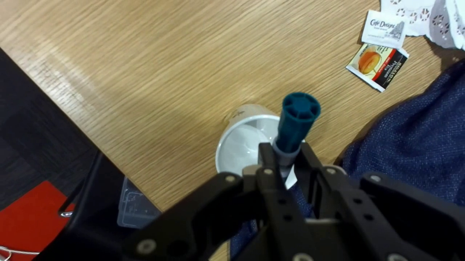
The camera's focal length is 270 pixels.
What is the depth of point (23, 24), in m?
0.289
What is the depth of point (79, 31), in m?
0.297
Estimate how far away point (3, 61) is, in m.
0.961
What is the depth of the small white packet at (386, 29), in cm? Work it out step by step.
Actual span ≈ 5.4 cm
Endpoints: (364, 25), (405, 33)
Apparent span = √((405 - 364)² + (33 - 25)²) = 42 px
Distance from the camera = focal length · actual span / apparent span = 270 · 5.4 / 42 = 34.7 cm
